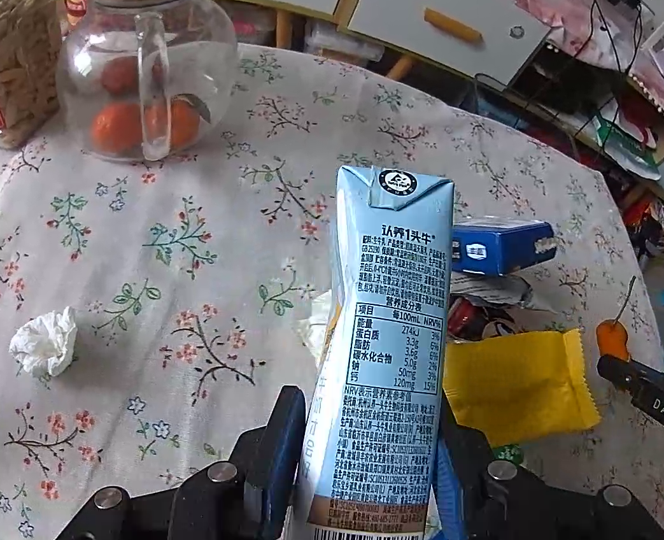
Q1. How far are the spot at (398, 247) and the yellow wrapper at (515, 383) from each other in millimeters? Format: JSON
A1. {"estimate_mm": 110}

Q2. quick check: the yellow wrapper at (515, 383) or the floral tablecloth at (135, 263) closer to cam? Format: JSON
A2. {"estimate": "yellow wrapper"}

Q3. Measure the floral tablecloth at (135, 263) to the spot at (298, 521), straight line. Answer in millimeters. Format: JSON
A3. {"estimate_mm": 167}

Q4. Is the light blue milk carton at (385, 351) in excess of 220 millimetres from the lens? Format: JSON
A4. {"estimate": false}

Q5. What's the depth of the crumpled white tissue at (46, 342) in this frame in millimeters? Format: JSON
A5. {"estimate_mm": 147}

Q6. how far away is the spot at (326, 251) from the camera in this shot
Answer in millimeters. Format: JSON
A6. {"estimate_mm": 234}

